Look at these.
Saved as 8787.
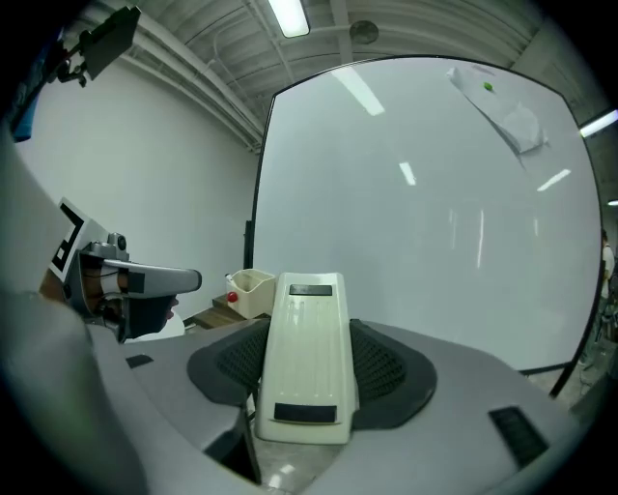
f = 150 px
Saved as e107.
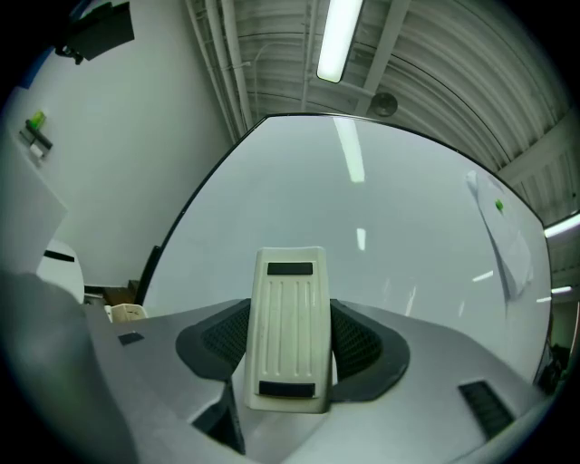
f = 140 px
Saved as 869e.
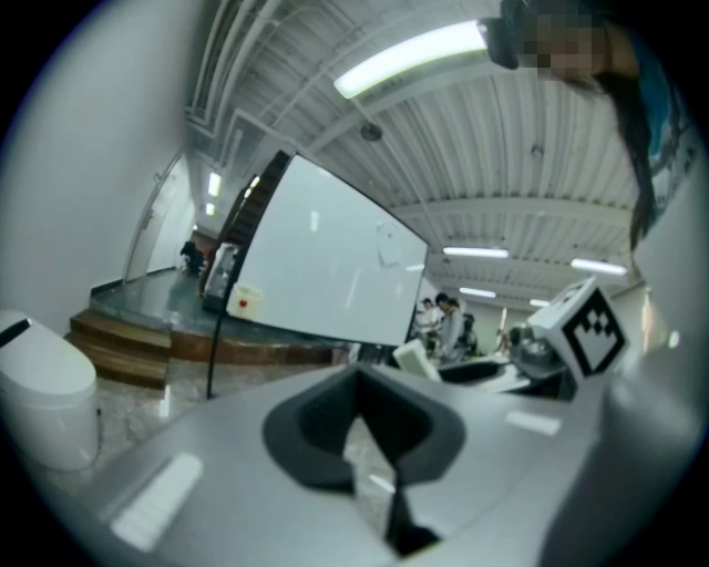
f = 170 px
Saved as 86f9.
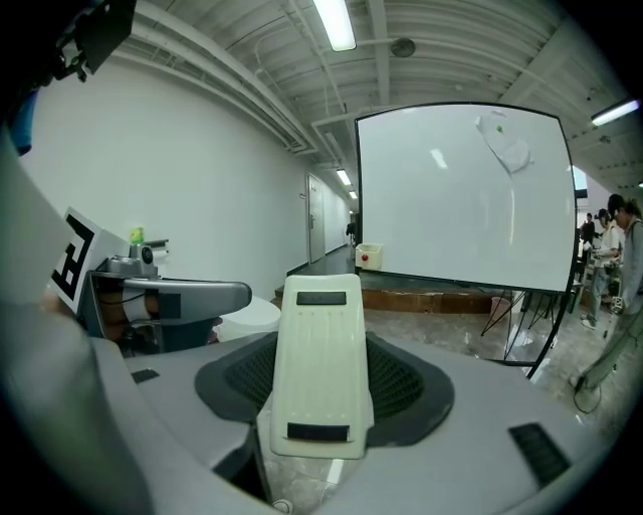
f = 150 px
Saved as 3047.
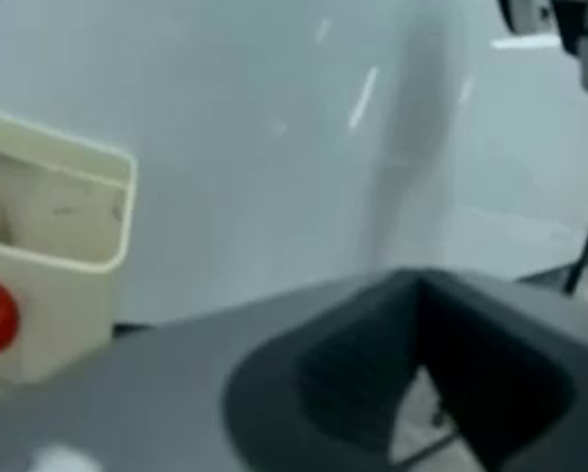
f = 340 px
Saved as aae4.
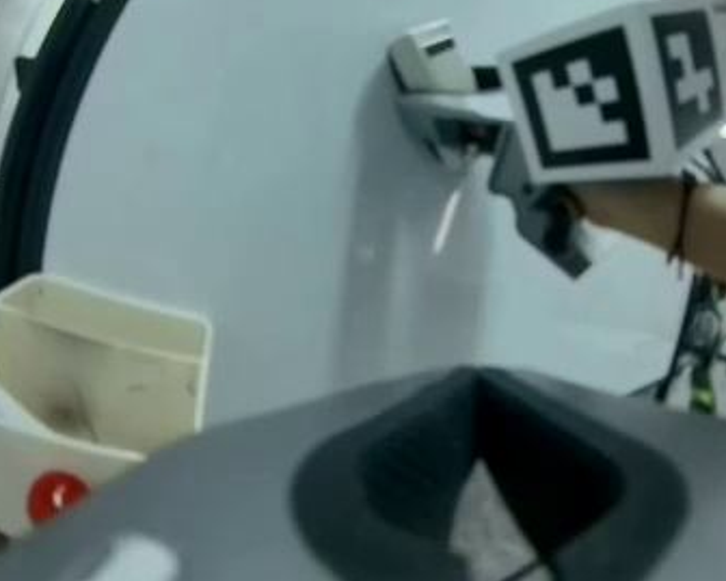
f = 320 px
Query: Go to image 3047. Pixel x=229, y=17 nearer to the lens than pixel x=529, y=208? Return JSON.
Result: {"estimate": true}
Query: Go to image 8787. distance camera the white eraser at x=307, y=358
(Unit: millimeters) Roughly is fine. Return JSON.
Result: {"estimate_mm": 73}
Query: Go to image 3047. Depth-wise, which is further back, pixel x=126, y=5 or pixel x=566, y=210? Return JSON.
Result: {"estimate": "pixel x=566, y=210"}
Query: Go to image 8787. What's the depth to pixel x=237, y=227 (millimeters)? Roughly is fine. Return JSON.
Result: {"estimate_mm": 2119}
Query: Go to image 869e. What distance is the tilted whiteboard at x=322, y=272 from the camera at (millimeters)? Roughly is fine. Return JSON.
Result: {"estimate_mm": 869}
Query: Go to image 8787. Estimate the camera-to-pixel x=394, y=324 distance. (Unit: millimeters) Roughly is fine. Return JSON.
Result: {"estimate_mm": 266}
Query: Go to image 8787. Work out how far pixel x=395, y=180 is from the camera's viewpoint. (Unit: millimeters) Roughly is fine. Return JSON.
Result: {"estimate_mm": 266}
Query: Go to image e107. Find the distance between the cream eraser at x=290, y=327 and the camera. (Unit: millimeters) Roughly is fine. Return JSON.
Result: {"estimate_mm": 74}
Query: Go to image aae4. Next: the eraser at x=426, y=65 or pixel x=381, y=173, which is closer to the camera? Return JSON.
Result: {"estimate": "eraser at x=426, y=65"}
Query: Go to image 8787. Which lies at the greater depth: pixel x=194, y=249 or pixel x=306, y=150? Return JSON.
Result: {"estimate": "pixel x=194, y=249"}
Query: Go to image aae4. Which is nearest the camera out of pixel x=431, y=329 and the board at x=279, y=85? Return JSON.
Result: {"estimate": "board at x=279, y=85"}
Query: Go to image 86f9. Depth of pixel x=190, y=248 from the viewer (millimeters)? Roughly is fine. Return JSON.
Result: {"estimate_mm": 1110}
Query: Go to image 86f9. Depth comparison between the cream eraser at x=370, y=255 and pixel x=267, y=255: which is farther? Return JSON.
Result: {"estimate": "pixel x=267, y=255"}
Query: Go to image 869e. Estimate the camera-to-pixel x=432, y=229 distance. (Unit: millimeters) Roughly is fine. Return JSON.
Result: {"estimate_mm": 3099}
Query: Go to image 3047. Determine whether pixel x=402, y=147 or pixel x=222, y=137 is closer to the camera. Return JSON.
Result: {"estimate": "pixel x=222, y=137"}
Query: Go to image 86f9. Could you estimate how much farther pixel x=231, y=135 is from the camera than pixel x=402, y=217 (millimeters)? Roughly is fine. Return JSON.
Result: {"estimate_mm": 624}
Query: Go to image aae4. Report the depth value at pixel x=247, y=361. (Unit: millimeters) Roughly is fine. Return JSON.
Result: {"estimate_mm": 249}
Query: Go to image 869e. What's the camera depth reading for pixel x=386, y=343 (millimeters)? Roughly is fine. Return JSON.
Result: {"estimate_mm": 1152}
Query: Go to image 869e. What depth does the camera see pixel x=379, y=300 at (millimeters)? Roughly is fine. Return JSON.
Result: {"estimate_mm": 1092}
